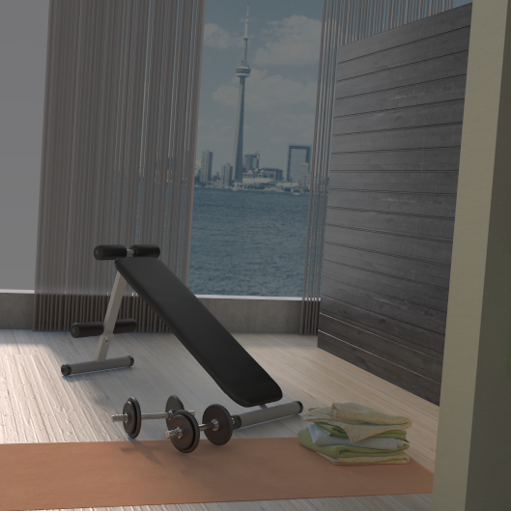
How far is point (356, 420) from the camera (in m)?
3.616
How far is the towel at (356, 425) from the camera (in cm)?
370.5
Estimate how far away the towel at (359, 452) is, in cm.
367.1
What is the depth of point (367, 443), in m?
3.653
